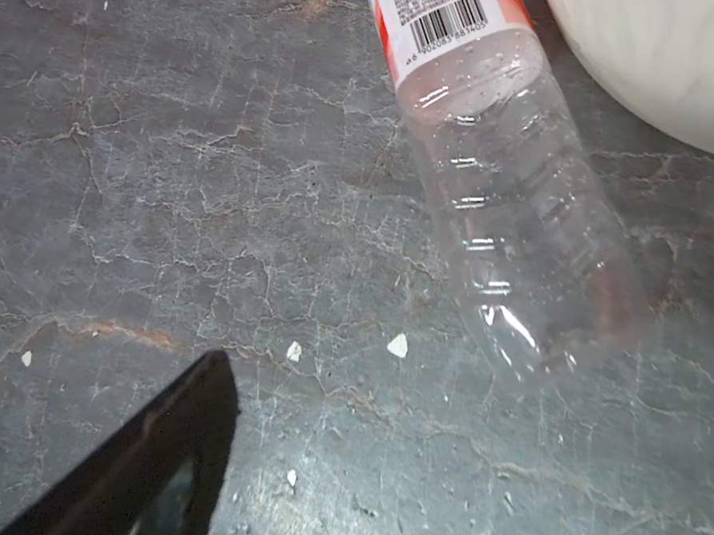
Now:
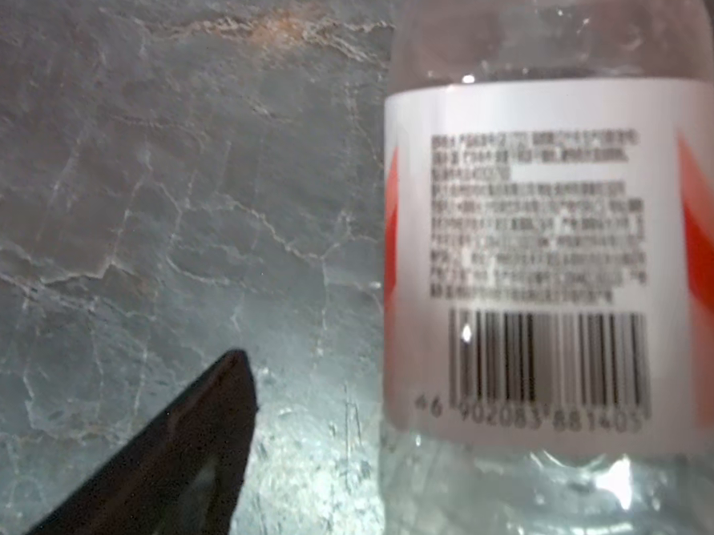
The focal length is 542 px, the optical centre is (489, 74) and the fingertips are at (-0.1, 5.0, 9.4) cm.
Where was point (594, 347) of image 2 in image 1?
[462, 10]
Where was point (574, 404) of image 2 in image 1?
[461, 28]
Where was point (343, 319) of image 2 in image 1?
[355, 128]
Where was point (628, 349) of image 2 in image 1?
[474, 6]
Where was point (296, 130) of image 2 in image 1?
[326, 46]
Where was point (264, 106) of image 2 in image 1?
[309, 39]
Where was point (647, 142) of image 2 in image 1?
out of view
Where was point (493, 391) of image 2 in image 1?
[432, 39]
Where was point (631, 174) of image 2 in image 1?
out of view
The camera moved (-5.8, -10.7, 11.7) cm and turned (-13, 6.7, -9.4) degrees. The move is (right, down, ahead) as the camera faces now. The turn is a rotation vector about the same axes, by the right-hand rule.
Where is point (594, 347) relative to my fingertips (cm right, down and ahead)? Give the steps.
Match in image 1: (462, 10)
Lens distortion: small
With the camera's turn undone = (462, 10) rotated by (13, -6.7, 9.4) degrees = (417, -131)
Shift in y = -131 - 347 = -478 px
Pixels from centre = -131 - 74 = -205 px
Depth = (focal length × move down - pixels from centre × move ahead) / shift = (542 × (-10.7) - (-205) × 11.7) / (-478) = (-5799.4 - (-2398.5)) / (-478) = -3400.9 / (-478) = 7.1 cm
Right of the camera ≈ 1.4 cm
Down from the camera ≈ 3.4 cm
From the fingertips = (right, down, depth) - fingertips = (1.4, 3.4, 7.1) - (-0.1, 5.0, 9.4) = (1.5, -1.6, -2.3) cm
Is that point where the fingertips would close? no
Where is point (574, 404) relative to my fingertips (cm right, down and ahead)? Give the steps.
Match in image 1: (461, 28)
Lens distortion: small
With the camera's turn undone = (461, 28) rotated by (13, -6.7, 9.4) degrees = (413, -111)
Shift in y = -111 - 404 = -515 px
Pixels from centre = -111 - 74 = -185 px
Depth = (focal length × move down - pixels from centre × move ahead) / shift = (542 × (-10.7) - (-185) × 11.7) / (-515) = (-5799.4 - (-2164.5)) / (-515) = -3634.9 / (-515) = 7.1 cm
Right of the camera ≈ 1.1 cm
Down from the camera ≈ 4.0 cm
From the fingertips = (right, down, depth) - fingertips = (1.1, 4.0, 7.1) - (-0.1, 5.0, 9.4) = (1.2, -1.0, -2.3) cm
Is that point where the fingertips would close? no
